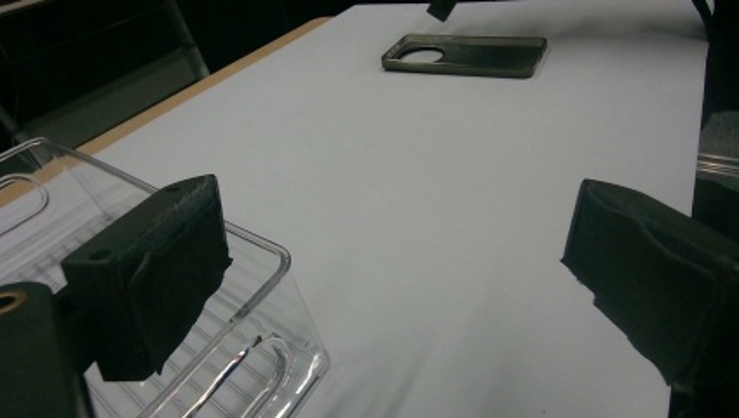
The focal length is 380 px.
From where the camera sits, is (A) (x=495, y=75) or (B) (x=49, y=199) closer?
(B) (x=49, y=199)

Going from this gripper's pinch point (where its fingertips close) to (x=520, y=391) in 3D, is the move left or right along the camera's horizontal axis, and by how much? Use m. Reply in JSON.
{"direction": "right", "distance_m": 0.053}

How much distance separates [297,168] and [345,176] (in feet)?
0.16

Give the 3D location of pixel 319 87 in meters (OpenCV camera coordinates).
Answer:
(-0.054, -0.137, 0.429)

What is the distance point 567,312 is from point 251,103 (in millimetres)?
377

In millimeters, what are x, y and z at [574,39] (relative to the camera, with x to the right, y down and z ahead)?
(230, -188, 415)

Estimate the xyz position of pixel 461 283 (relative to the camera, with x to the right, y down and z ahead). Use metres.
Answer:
(0.050, 0.040, 0.201)

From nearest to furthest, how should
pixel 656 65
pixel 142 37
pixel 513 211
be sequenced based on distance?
pixel 513 211, pixel 656 65, pixel 142 37

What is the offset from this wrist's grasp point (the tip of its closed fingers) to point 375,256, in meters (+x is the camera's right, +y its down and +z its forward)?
(-0.006, 0.022, 0.113)

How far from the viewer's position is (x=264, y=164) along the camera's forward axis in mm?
324

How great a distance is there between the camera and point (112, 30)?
1.61 metres

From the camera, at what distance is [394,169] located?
11.30 inches

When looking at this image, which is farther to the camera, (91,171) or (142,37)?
(142,37)

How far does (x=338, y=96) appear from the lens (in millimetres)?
402

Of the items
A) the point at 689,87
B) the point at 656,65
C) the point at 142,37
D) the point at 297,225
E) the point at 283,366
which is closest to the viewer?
the point at 283,366

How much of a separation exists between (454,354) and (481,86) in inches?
10.98

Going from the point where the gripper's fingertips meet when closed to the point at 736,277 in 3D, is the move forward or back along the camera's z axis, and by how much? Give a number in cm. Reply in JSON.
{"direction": "back", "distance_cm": 5.7}

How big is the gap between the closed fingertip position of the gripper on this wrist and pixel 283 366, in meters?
0.08

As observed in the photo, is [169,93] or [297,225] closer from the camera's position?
[297,225]

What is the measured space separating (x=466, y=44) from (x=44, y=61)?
5.846 feet

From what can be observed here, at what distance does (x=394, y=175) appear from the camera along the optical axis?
282 millimetres

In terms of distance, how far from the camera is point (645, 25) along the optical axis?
0.41 meters

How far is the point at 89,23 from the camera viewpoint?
1.49 m

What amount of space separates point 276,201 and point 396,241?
0.339ft

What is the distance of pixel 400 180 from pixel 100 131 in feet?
5.62

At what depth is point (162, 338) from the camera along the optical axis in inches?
2.81

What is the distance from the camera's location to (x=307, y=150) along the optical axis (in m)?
0.33
